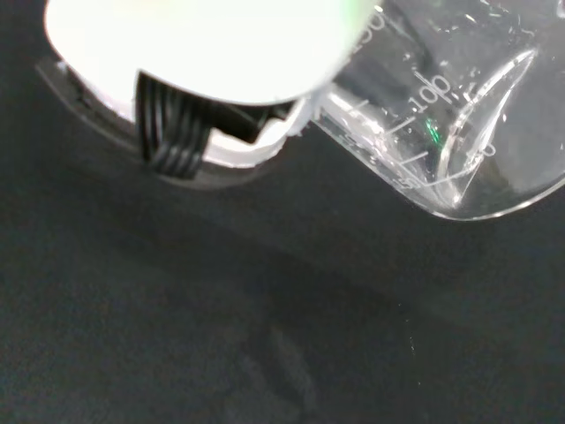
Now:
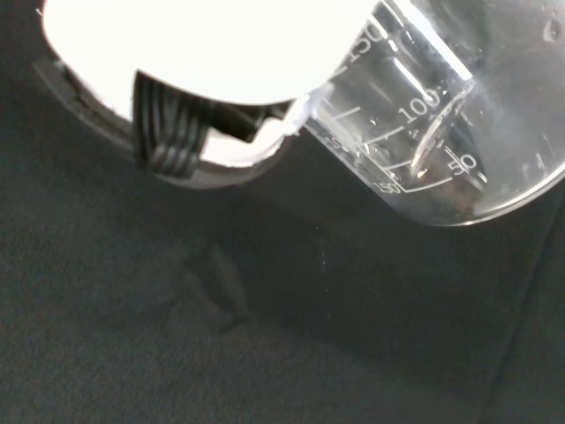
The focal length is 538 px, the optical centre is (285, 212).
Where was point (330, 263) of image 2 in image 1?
[408, 340]
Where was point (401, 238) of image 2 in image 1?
[501, 309]
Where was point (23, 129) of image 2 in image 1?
[67, 202]
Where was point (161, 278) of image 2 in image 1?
[204, 356]
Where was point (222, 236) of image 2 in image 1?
[272, 307]
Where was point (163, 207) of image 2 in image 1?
[205, 275]
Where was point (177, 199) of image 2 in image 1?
[219, 266]
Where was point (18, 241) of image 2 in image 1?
[57, 314]
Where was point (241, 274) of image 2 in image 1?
[296, 352]
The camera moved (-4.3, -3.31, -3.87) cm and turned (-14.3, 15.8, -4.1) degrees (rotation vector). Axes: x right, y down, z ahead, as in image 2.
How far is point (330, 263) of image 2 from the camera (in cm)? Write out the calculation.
Match in image 1: (408, 340)
Lens distortion: small
With the camera's turn undone = (408, 340) rotated by (14.3, -15.8, 4.1) degrees = (251, 204)
Parallax in x = 251 - 330 = -79 px
Pixels from centre = 251 - 285 = -34 px
Depth = (focal length * move right - pixels from centre * move ahead) / parallax = (538 * (-4.3) - (-34) * (-3.87)) / (-79) = (-2313.4 - 131.58) / (-79) = -2444.98 / (-79) = 30.9 cm
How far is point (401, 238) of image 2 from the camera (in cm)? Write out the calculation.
Match in image 1: (501, 309)
Lens distortion: small
With the camera's turn undone = (501, 309) rotated by (14.3, -15.8, 4.1) degrees = (338, 180)
Parallax in x = 338 - 401 = -63 px
Pixels from centre = 338 - 285 = 53 px
Depth = (focal length * move right - pixels from centre * move ahead) / parallax = (538 * (-4.3) - 53 * (-3.87)) / (-63) = (-2313.4 - (-205.11)) / (-63) = -2108.29 / (-63) = 33.5 cm
